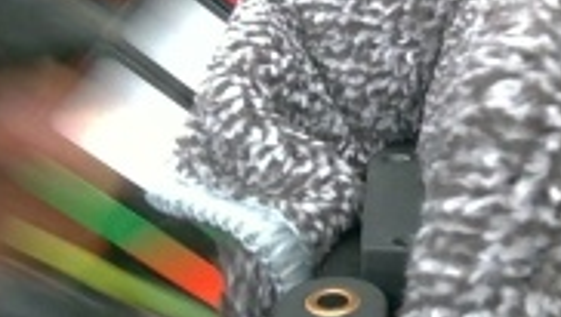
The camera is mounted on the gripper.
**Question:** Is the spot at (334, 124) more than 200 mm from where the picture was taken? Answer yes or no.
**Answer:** No.

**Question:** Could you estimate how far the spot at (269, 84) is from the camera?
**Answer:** 101 mm.

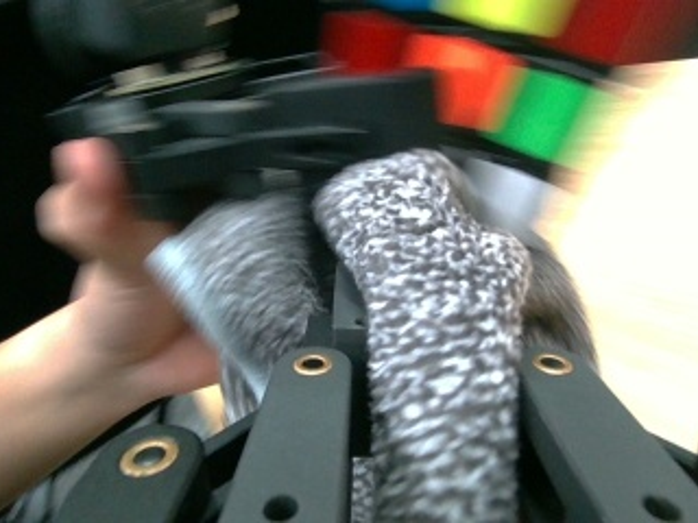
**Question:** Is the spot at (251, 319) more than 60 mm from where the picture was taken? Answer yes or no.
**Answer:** Yes.

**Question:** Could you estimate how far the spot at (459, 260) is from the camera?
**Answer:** 77 mm.

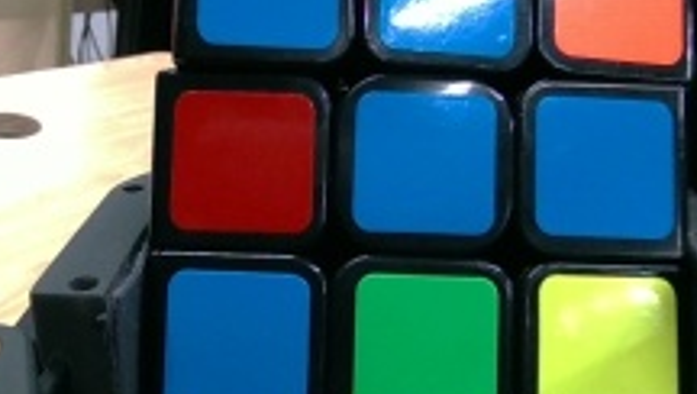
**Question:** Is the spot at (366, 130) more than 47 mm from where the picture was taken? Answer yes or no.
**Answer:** Yes.

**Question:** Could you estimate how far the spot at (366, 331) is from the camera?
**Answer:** 81 mm.

